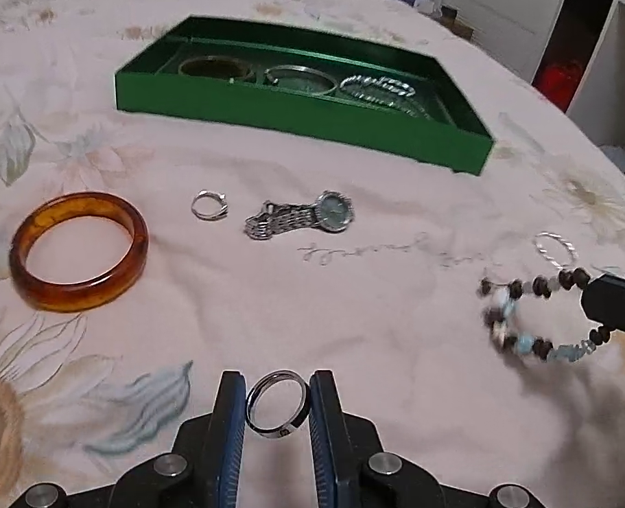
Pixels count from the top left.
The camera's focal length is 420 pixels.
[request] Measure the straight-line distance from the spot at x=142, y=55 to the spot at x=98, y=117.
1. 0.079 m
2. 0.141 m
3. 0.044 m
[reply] 1
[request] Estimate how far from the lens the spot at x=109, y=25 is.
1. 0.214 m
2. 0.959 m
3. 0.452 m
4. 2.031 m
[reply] 3
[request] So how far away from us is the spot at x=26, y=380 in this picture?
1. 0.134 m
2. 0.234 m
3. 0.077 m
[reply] 1
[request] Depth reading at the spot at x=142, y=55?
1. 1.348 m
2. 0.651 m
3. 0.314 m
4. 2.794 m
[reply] 3
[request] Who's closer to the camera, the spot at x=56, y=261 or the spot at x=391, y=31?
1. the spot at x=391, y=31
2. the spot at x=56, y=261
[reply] 2
